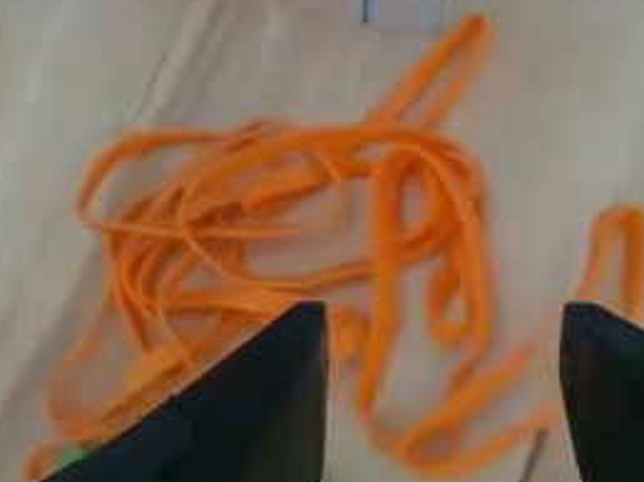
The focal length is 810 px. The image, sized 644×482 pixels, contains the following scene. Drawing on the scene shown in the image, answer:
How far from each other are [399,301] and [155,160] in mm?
81

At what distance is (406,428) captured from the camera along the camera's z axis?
0.624 ft

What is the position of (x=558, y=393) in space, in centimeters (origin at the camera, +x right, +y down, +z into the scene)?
(5.4, 3.5, 18.4)

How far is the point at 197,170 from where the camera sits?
21.9cm

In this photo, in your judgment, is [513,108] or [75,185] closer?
[513,108]

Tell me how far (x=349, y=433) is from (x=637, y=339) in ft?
0.373

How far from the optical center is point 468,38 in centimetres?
21.0

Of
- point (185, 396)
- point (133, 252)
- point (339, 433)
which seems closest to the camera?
point (185, 396)

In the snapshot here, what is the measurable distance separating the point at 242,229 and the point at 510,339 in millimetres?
73

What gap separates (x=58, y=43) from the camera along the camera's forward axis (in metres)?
0.246

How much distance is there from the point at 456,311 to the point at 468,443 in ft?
0.100

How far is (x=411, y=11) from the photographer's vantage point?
0.714 feet

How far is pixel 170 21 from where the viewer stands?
238 millimetres

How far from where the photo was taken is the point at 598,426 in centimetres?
9.0

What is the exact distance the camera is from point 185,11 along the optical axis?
0.779 feet

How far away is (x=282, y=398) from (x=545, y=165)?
136 mm

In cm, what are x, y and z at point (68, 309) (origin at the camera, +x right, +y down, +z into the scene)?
(-6.9, 1.8, 22.2)

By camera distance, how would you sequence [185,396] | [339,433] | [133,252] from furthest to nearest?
[133,252] > [339,433] > [185,396]

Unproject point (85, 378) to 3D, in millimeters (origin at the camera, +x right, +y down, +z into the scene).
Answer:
(-62, 36, 215)

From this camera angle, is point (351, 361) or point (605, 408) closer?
point (605, 408)

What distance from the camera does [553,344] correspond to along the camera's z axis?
0.186 metres

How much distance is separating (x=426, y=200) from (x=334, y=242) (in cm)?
2.6

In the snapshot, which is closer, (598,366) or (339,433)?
(598,366)
